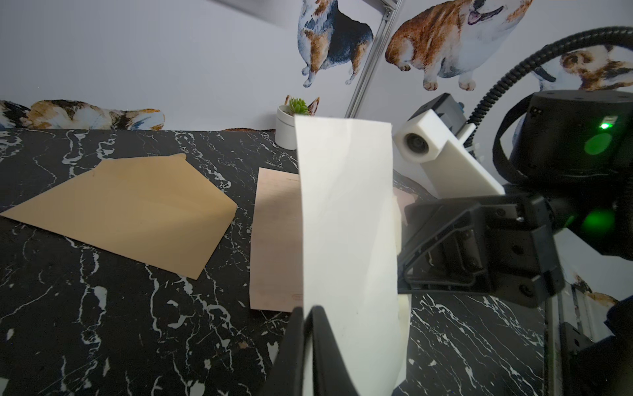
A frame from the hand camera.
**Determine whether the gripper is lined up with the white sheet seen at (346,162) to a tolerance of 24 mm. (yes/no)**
no

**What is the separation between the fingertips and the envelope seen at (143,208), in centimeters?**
I'd put it at 30.9 cm.

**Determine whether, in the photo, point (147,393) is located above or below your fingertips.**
Point (147,393) appears below the fingertips in the photo.

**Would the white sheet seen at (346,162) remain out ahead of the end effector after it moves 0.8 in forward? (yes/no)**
yes

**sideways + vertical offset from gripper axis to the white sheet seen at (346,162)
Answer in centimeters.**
It's 1.6 cm to the right and 5.4 cm up in the gripper's frame.

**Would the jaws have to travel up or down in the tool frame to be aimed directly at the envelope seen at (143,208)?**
To aim directly at the envelope seen at (143,208), the end effector must shift, in its own frame, down.

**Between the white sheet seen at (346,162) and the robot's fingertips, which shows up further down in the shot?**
In the shot, the robot's fingertips appear further down.

